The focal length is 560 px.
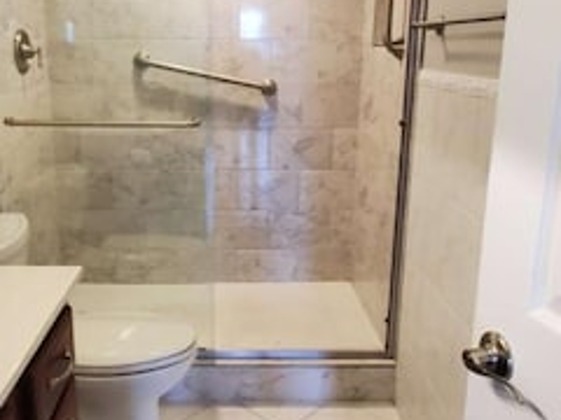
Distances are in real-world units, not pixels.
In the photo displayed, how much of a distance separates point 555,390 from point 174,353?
1.11 metres

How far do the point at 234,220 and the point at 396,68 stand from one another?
1.16 meters

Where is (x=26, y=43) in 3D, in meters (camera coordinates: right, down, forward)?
(-1.04, -0.68, 2.18)

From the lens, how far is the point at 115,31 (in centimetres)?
235

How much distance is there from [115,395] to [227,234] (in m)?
1.43

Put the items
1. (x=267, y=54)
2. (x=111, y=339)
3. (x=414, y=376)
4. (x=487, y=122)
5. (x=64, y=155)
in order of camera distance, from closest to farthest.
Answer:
(x=487, y=122) < (x=111, y=339) < (x=414, y=376) < (x=64, y=155) < (x=267, y=54)

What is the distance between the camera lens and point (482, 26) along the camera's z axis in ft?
4.53

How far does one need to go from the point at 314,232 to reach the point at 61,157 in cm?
133

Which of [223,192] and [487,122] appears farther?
[223,192]

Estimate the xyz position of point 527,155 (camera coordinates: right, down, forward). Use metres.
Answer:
(0.30, -0.07, 0.73)

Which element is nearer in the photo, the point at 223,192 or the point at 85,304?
the point at 85,304

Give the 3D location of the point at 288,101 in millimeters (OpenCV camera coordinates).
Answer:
(23, -539, 2773)

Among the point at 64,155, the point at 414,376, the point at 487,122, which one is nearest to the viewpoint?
the point at 487,122

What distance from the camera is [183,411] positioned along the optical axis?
209 centimetres

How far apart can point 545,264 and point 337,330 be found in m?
1.83

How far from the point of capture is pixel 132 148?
7.68ft

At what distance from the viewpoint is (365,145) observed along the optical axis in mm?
2730

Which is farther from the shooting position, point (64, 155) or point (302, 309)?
point (302, 309)

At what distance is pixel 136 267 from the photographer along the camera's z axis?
237cm

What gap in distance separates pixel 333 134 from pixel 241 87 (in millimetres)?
509

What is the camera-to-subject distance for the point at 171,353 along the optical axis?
1.58 metres

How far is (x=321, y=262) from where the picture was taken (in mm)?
3018

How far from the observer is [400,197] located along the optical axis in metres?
2.06
